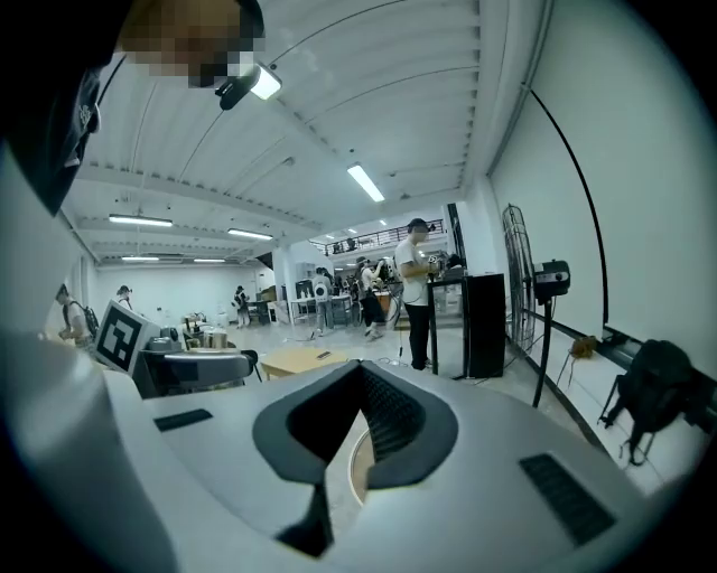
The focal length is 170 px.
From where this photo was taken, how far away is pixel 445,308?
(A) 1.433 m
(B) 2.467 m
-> (A) 1.433 m
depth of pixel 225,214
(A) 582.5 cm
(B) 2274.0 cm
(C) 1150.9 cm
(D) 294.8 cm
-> (D) 294.8 cm
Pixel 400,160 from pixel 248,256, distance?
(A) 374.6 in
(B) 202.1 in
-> (B) 202.1 in
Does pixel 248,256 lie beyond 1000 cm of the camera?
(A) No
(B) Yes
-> (A) No
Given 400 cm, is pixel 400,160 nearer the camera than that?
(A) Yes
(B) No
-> (A) Yes
